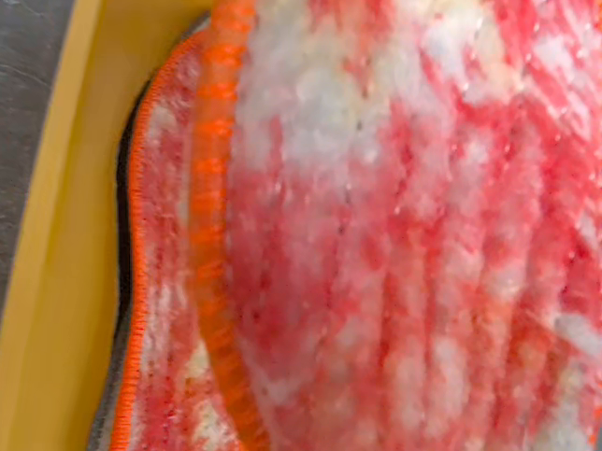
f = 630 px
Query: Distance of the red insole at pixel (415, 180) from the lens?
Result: about 8.4 centimetres
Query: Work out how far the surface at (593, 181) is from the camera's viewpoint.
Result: about 10.1 centimetres
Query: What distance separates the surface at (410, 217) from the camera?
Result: about 8.3 centimetres
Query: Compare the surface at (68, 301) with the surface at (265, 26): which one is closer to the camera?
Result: the surface at (265, 26)
